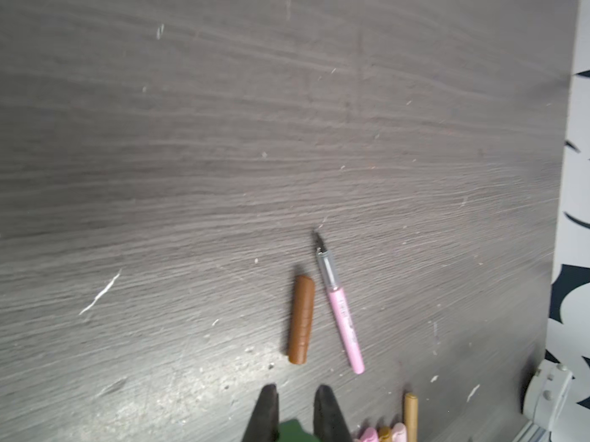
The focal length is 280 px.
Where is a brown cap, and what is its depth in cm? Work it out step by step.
Position in the image: (304, 286)
Endpoints: (297, 364), (305, 276)
Apparent size = √((305 − 297)² + (364 − 276)²) = 88 px
Physical size ≈ 5.9 cm
Distance = focal length × physical size / apparent size = 280 × 5.9 / 88 = 18.8 cm
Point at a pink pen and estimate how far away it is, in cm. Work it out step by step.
Position in the image: (336, 292)
Endpoints: (317, 232), (360, 373)
Apparent size = √((360 − 317)² + (373 − 232)²) = 147 px
Physical size ≈ 11.9 cm
Distance = focal length × physical size / apparent size = 280 × 11.9 / 147 = 22.7 cm
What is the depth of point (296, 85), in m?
0.187
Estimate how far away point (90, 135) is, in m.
0.131
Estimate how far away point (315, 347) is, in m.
0.221
